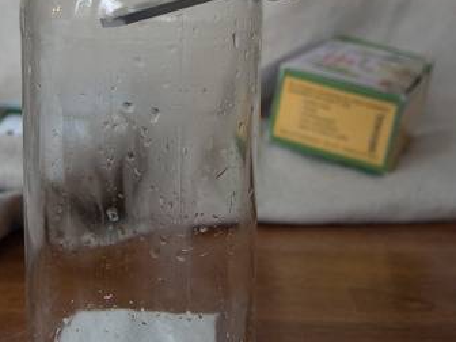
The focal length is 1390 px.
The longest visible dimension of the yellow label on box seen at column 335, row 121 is 5.9 cm.
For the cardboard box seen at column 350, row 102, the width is 6.8 cm.
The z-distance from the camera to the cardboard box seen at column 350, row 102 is 70.1 cm.
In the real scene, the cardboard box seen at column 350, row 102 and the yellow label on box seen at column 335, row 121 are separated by 1.6 cm, point to point.
